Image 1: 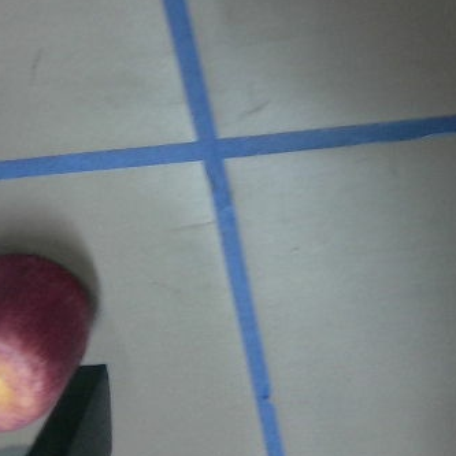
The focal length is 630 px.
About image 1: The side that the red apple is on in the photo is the left.
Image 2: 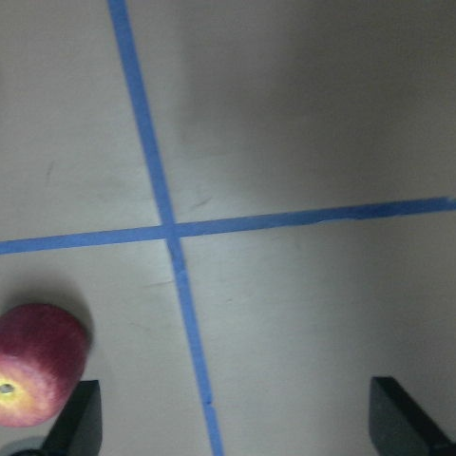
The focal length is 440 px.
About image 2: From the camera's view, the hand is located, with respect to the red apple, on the right.
